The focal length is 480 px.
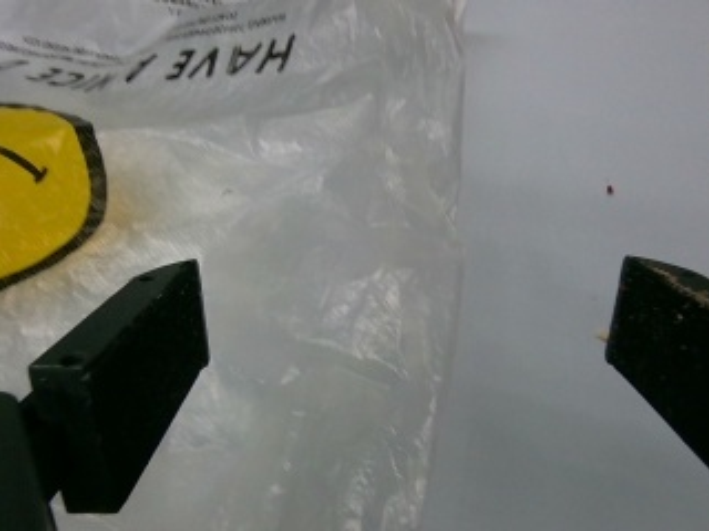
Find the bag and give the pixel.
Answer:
[313,275]

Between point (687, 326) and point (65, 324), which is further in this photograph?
point (65, 324)

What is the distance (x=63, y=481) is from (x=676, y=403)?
0.315 ft

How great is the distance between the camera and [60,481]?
64 mm

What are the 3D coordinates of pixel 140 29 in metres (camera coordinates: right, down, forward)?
(-0.123, -0.136, 0.277)

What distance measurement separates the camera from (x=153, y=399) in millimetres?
80

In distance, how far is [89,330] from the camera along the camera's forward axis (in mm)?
71

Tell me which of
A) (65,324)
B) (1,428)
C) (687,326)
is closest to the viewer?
(1,428)

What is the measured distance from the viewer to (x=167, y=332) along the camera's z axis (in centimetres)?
8.4

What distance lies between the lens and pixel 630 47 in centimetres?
24.6

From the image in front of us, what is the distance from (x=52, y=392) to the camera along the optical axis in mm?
62

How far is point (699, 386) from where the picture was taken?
3.02 inches

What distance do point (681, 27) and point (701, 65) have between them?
36 mm

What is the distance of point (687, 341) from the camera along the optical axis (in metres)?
0.079

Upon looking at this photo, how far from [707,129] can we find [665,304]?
175 millimetres

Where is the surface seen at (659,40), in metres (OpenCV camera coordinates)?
(0.159, -0.118, 0.248)
